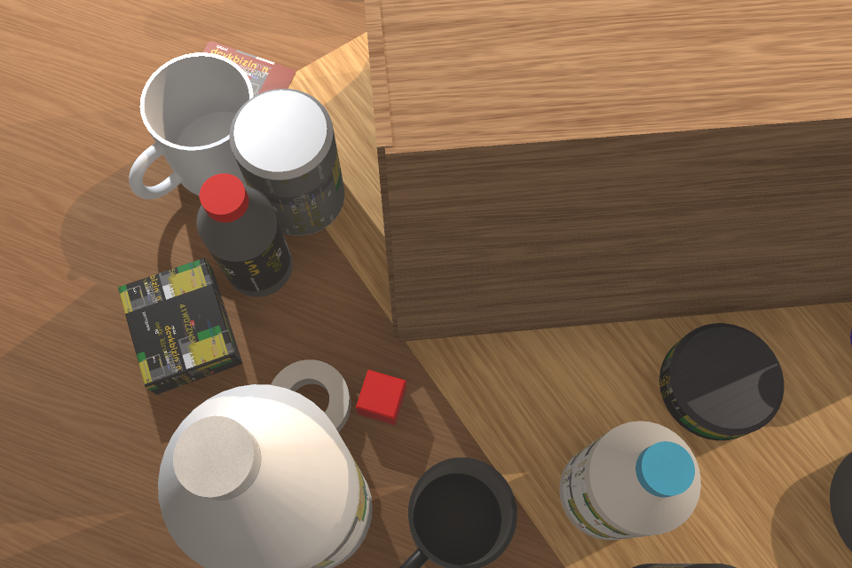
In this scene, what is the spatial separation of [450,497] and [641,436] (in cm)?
16.8

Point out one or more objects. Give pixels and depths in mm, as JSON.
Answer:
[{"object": "cube", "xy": [381, 397], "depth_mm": 591}, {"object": "bottle", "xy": [631, 483], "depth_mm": 470}]

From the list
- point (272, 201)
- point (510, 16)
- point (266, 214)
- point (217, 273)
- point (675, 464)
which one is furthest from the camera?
point (217, 273)

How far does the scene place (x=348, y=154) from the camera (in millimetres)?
689

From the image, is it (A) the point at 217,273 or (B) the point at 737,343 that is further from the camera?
(A) the point at 217,273

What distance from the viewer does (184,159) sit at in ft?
1.997

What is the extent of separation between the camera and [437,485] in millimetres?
596

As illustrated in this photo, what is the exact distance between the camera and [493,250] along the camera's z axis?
0.465 meters

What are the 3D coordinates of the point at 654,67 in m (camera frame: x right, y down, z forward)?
(0.103, -0.097, 0.360)

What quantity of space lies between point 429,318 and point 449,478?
4.82 inches

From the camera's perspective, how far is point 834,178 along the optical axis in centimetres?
41.4

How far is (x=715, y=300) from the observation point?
60.9 centimetres

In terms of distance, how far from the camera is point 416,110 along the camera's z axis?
35.1 cm

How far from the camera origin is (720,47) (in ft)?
1.195

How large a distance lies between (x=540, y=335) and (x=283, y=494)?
0.342 metres

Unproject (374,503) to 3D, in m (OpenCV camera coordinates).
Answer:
(-0.039, 0.163, 0.596)

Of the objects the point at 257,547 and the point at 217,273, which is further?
the point at 217,273

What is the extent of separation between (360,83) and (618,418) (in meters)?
0.361
